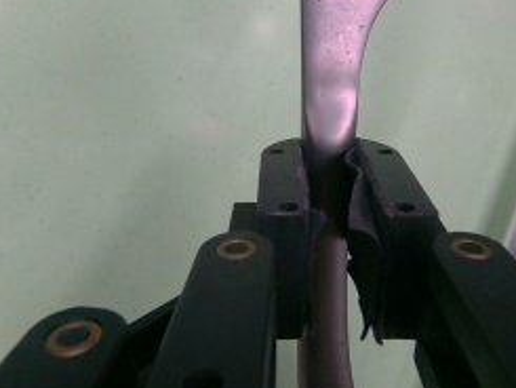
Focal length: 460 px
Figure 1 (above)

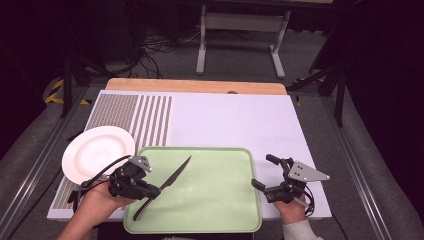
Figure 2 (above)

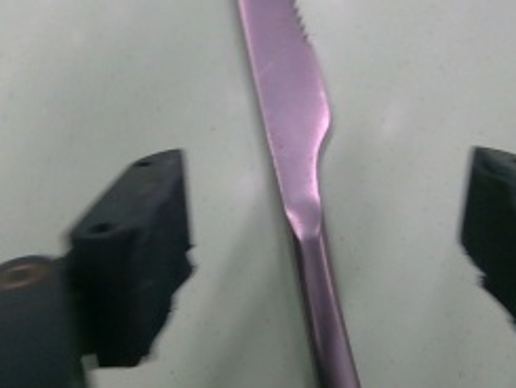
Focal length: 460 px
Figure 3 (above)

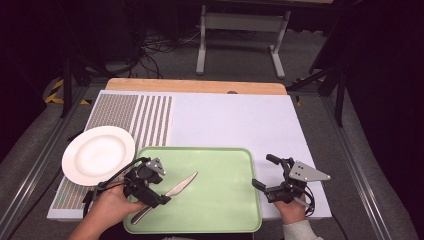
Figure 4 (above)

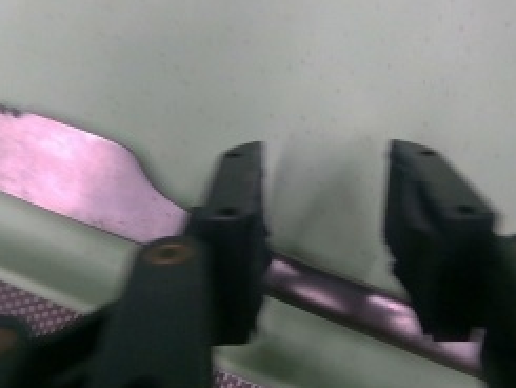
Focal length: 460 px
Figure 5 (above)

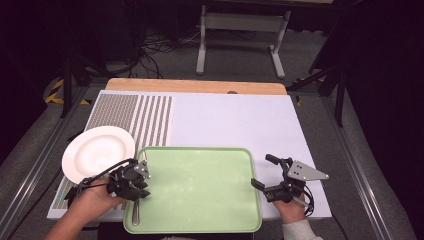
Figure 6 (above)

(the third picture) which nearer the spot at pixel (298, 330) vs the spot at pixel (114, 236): spot at pixel (114, 236)
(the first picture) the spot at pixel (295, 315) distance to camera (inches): 3.3
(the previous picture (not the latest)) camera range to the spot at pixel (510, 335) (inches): 2.6
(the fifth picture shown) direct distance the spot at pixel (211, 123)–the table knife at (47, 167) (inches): 1.7
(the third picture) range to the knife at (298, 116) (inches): 5.8
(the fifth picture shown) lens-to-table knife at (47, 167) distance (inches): 4.7
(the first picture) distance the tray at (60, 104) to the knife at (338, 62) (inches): 3.9
